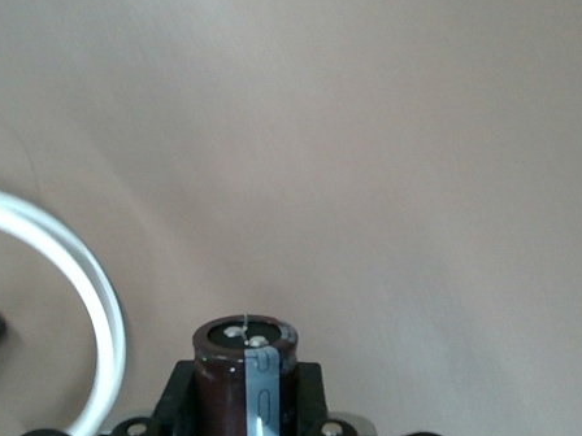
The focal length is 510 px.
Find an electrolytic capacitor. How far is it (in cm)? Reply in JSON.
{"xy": [244, 405], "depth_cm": 13.6}
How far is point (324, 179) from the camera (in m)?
0.27
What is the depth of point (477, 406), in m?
0.29
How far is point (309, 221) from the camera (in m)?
0.27
